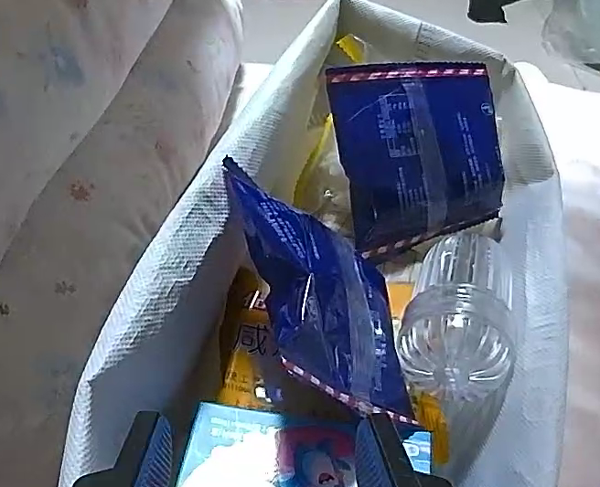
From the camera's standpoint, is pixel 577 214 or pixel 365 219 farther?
pixel 577 214

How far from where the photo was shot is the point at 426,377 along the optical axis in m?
0.201

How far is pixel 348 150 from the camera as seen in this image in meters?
0.261

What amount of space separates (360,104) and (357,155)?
2.5 centimetres

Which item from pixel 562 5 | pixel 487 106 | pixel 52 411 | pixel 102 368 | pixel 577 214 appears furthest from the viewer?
pixel 562 5

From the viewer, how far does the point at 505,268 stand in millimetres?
224

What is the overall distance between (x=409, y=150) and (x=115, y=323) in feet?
0.525

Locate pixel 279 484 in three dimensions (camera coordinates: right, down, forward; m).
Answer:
(-0.006, 0.080, 0.177)

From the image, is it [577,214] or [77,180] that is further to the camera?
[577,214]

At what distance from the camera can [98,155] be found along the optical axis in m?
0.230

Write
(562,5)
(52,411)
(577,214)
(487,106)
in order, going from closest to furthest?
(52,411) → (487,106) → (577,214) → (562,5)

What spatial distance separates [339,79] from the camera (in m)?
0.259

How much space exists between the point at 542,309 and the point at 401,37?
165mm

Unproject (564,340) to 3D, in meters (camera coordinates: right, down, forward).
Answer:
(0.096, 0.033, 0.187)

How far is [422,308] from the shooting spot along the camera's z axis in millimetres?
201

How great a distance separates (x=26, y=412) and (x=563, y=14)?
1.395m

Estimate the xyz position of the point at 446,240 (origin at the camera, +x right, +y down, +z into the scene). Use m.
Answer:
(0.061, -0.002, 0.232)

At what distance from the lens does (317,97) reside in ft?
0.880

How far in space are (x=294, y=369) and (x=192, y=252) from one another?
0.058m

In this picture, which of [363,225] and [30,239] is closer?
[30,239]

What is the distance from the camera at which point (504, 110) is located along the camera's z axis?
0.286 metres

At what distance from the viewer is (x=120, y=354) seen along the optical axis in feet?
0.503

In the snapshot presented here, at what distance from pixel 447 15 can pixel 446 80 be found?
128.8cm
